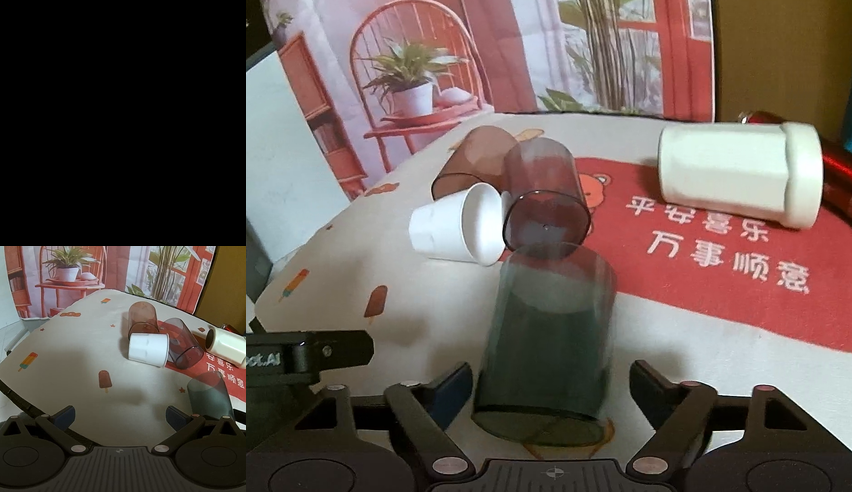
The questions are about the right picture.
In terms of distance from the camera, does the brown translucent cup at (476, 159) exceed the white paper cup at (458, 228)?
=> Yes.
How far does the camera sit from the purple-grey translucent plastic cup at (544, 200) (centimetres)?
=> 23.4 centimetres.
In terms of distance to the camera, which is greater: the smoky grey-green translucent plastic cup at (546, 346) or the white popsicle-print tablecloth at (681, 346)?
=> The white popsicle-print tablecloth.
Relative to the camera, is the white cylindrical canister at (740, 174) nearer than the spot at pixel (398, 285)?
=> Yes.
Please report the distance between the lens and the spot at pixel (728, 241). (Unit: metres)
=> 0.251 metres.
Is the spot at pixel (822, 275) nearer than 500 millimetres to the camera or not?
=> Yes.
